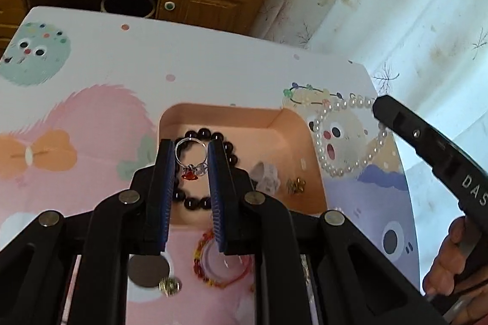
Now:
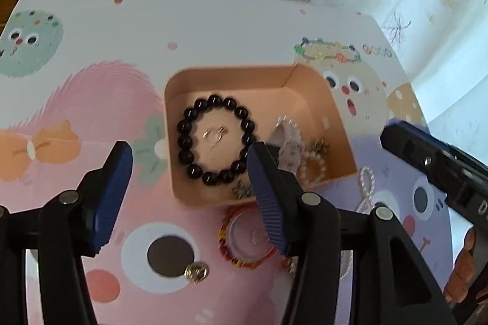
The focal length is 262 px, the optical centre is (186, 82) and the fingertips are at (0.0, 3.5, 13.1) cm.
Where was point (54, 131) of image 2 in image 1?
[53, 141]
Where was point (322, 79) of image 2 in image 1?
[305, 124]
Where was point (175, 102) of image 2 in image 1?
[168, 131]
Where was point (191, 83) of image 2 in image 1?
[184, 115]
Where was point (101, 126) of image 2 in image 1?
[97, 143]
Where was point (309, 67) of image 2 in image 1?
[295, 111]
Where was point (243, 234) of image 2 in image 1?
[216, 256]
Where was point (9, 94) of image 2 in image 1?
[13, 100]
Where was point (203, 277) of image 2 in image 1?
[176, 291]
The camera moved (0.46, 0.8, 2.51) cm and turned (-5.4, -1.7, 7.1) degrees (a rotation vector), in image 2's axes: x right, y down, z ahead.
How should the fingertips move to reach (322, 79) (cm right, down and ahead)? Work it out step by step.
Same point in image 1: (305, 124)
Lens distortion: too large to triangulate
Estimated depth ≈ 25.6 cm
Right of the camera ≈ 14.8 cm
Down from the camera ≈ -0.2 cm
From the fingertips = (right, down, depth) - fingertips = (14.8, -0.2, 25.6) - (0.0, 3.5, 13.1) = (14.8, -3.7, 12.5) cm
Would closing now pinch that exact spot? no
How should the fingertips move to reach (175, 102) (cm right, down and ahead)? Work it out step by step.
Same point in image 1: (168, 131)
Lens distortion: small
Without the rotation = (168, 131) rotated by (5.4, 1.7, -7.1) degrees = (181, 107)
Parallax in x = 181 - 175 = 6 px, too small to triangulate
Estimated depth ≈ 26.2 cm
Right of the camera = (x - centre x) · depth / focal length = (175 - 186) · 26.2 / 262 = -1.1 cm
Down from the camera = (y - centre y) · depth / focal length = (102 - 82) · 26.2 / 262 = 2.0 cm
From the fingertips = (right, down, depth) - fingertips = (-1.1, 2.0, 26.2) - (0.0, 3.5, 13.1) = (-1.1, -1.5, 13.1) cm
Would closing now pinch that exact spot? no
